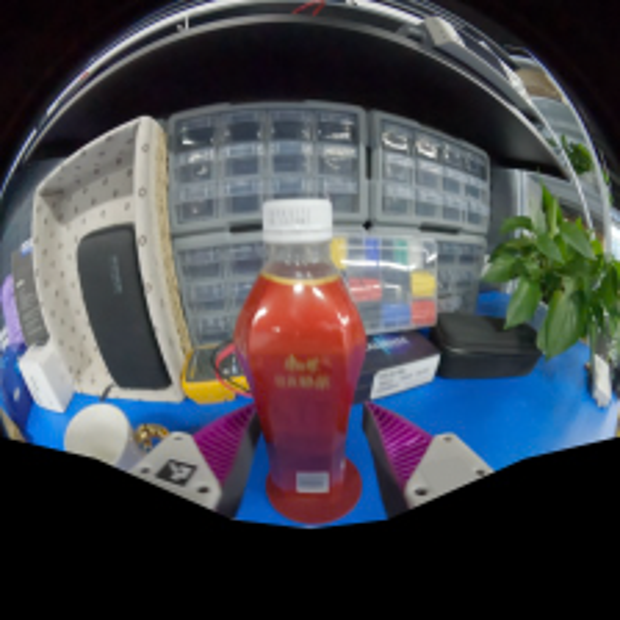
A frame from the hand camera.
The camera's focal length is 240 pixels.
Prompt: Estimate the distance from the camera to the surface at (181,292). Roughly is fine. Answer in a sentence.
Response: From the lens, the surface at (181,292) is about 31 cm away.

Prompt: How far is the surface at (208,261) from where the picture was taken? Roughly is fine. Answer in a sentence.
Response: The range from the camera to the surface at (208,261) is 31 cm.

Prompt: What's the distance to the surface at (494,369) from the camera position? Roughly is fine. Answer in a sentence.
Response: The camera is separated from the surface at (494,369) by 28 cm.

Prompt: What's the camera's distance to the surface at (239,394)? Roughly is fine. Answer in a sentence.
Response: From the look of it, the surface at (239,394) is 29 cm from the camera.

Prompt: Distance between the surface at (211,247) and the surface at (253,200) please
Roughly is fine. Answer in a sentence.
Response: A string stretched from the surface at (211,247) to the surface at (253,200) would measure 8 cm.

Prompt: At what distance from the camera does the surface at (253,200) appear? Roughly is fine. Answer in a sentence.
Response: The distance between the lens and the surface at (253,200) is 29 cm.

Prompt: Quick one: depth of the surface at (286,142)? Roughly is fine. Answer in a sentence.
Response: The surface at (286,142) lies at roughly 26 cm from the camera.

